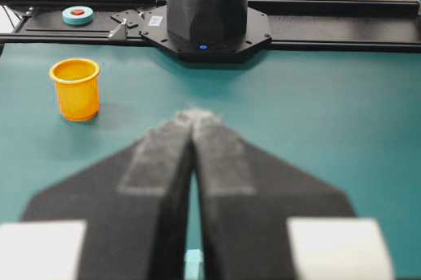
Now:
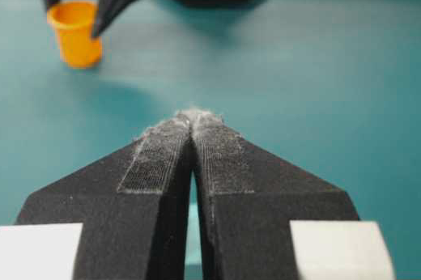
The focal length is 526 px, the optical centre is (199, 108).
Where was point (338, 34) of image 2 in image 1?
[330, 93]
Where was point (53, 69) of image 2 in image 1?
[55, 122]
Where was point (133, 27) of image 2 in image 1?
[133, 85]
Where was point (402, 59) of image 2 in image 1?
[391, 115]
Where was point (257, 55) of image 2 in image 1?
[252, 111]
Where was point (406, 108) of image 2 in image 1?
[396, 160]
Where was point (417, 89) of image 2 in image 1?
[406, 143]
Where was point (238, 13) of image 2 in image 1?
[234, 73]
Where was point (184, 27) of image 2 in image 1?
[183, 85]
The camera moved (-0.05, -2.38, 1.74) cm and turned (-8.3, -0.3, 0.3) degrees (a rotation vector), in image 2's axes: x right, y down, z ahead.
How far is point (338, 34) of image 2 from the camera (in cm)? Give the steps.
In image 1: (330, 93)
Lens distortion: small
Without the rotation = (330, 93) rotated by (8.3, 0.3, -0.3) degrees = (335, 15)
Shift in y = 15 − 34 = -19 px
Pixels from centre = 15 − 108 = -93 px
Depth = (focal length × move down − pixels from centre × move ahead) / shift = (526 × (-2.38) − (-93) × 1.74) / (-19) = (-1251.88 − (-161.82)) / (-19) = -1090.06 / (-19) = 57.4 cm
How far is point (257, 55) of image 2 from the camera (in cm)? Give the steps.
In image 1: (252, 111)
Lens distortion: small
Without the rotation = (252, 111) rotated by (8.3, 0.3, -0.3) degrees = (255, 34)
Shift in y = 34 − 55 = -21 px
Pixels from centre = 34 − 108 = -74 px
Depth = (focal length × move down − pixels from centre × move ahead) / shift = (526 × (-2.38) − (-74) × 1.74) / (-21) = (-1251.88 − (-128.76)) / (-21) = -1123.12 / (-21) = 53.5 cm
